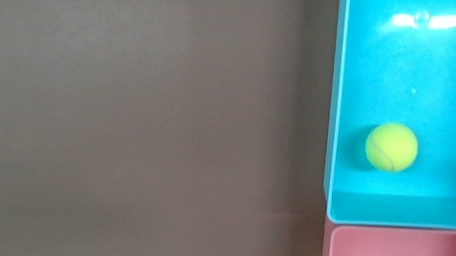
Determine the physical width of the tennis ball seen at (391, 142). Answer in inches.
2.5 in

